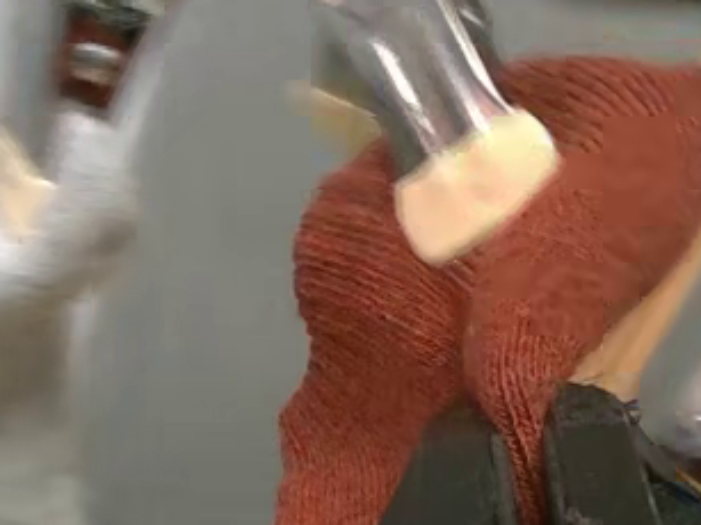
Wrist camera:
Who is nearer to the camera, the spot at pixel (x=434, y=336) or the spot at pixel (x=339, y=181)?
The spot at pixel (x=434, y=336).

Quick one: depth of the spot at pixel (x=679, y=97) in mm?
About 124 millimetres.

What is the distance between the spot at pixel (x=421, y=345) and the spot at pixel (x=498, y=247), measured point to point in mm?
About 15 millimetres.

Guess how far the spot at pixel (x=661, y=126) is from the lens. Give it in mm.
About 119 millimetres.

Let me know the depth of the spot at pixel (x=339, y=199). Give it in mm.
About 130 millimetres.

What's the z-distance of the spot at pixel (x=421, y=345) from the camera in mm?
About 111 millimetres.

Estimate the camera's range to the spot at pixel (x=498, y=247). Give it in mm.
About 109 millimetres.

